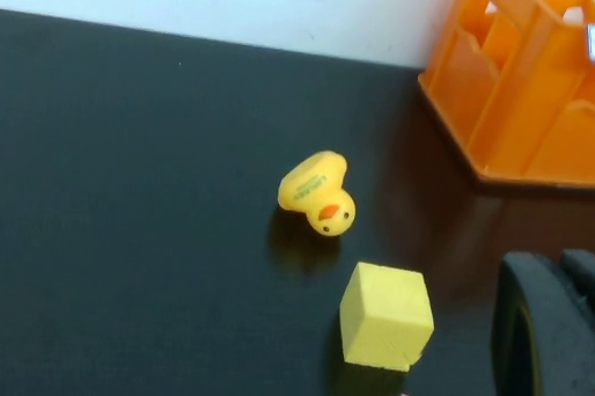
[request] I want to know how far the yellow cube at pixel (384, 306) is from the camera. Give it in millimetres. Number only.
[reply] 354
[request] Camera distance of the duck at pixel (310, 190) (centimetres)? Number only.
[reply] 42.4
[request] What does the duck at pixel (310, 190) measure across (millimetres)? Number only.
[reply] 46
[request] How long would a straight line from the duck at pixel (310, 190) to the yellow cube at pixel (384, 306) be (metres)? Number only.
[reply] 0.094
